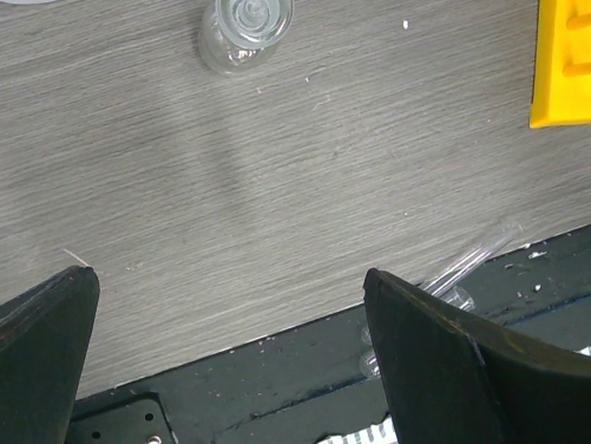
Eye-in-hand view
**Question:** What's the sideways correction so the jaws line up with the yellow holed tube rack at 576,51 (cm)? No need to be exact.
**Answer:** Right by 25 centimetres

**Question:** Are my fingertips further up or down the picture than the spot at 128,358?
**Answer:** Up

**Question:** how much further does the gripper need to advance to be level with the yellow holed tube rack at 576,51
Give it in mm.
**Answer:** Roughly 221 millimetres

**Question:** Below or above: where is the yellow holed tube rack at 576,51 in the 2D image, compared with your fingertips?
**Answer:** Above

